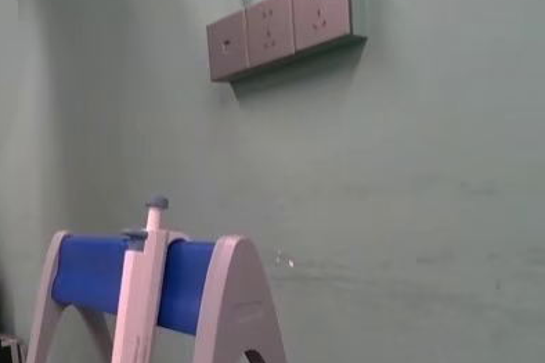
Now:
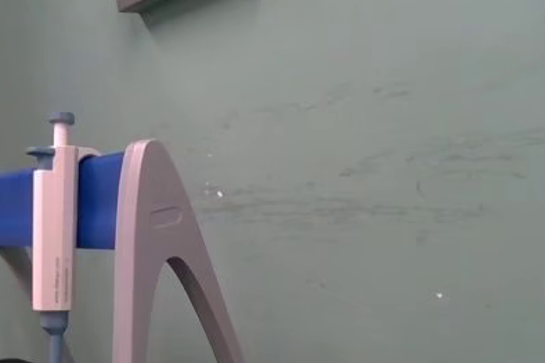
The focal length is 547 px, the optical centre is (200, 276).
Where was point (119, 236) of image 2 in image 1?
[201, 325]
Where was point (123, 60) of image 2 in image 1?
[209, 124]
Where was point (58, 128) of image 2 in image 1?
[153, 211]
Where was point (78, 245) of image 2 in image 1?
[158, 323]
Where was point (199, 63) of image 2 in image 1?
[284, 136]
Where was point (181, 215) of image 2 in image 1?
[262, 309]
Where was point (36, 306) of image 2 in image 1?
out of view
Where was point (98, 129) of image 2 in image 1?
[178, 185]
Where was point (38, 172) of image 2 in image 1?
[129, 252]
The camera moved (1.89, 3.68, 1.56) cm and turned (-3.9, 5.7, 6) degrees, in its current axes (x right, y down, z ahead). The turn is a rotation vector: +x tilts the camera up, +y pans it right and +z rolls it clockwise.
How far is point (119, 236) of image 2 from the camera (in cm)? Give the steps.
In image 1: (201, 325)
Lens distortion: small
Without the rotation = (201, 325) rotated by (3.9, -5.7, -6) degrees = (150, 290)
Shift in y = 290 − 236 = 54 px
Pixels from centre = 290 − 276 = 14 px
Depth = (focal length × move down − pixels from centre × move ahead) / shift = (547 × 3.68 − 14 × 1.56) / 54 = (2012.96 − 21.84) / 54 = 1991.12 / 54 = 36.9 cm
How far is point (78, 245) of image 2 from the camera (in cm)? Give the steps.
In image 1: (158, 323)
Lens distortion: small
Without the rotation = (158, 323) rotated by (3.9, -5.7, -6) degrees = (106, 293)
Shift in y = 293 − 245 = 48 px
Pixels from centre = 293 − 276 = 17 px
Depth = (focal length × move down − pixels from centre × move ahead) / shift = (547 × 3.68 − 17 × 1.56) / 48 = (2012.96 − 26.52) / 48 = 1986.44 / 48 = 41.4 cm
